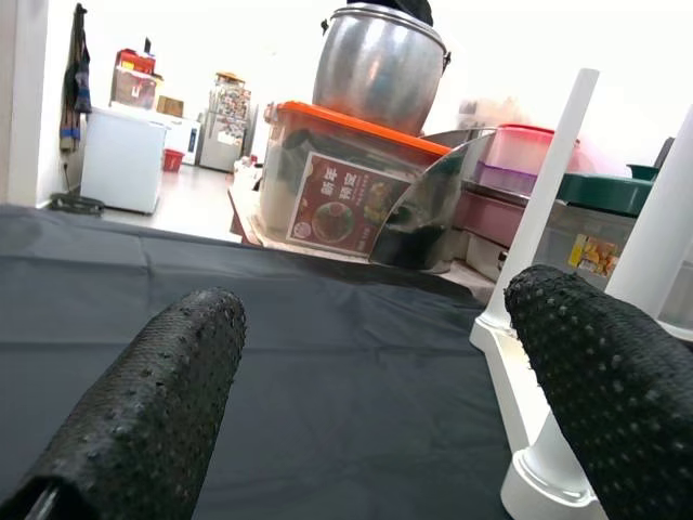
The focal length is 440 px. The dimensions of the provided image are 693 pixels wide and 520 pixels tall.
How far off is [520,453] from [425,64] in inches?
33.77

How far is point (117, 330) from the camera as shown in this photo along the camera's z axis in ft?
1.407

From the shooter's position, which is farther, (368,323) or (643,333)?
(368,323)

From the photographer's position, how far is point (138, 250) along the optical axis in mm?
653

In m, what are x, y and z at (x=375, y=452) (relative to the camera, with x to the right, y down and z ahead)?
(0.020, 0.156, 0.356)

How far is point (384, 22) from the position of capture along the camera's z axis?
0.919 m

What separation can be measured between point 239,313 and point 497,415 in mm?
433

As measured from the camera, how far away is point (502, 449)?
407 millimetres

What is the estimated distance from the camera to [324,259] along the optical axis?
87.3 centimetres

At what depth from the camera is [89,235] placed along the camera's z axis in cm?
66.2

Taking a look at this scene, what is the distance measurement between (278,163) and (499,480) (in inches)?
28.74

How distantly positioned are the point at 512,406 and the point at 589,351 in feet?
1.393

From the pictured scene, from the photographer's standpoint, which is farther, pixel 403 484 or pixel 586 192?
pixel 586 192

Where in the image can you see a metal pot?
(379, 61)

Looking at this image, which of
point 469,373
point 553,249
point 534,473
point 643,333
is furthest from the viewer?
point 553,249

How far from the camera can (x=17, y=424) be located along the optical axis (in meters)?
0.290

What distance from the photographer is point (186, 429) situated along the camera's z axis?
0.221 feet

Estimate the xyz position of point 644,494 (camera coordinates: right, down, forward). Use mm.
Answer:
(42, 34, 64)
